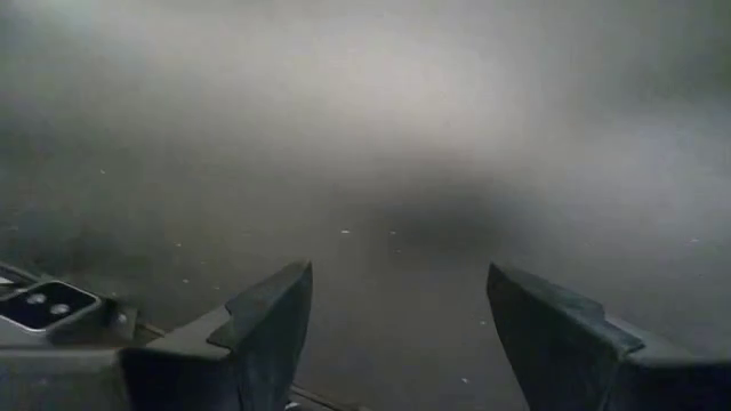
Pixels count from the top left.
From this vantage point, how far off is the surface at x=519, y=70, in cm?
That's 19.5 cm.
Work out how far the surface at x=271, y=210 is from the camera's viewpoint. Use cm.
Maybe 22.9 cm.
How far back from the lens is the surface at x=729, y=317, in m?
Approximately 0.192 m.
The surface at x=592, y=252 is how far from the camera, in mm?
I'd say 200 mm.
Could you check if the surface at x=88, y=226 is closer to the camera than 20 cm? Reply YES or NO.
NO
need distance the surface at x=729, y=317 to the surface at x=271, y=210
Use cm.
Approximately 25.7 cm.
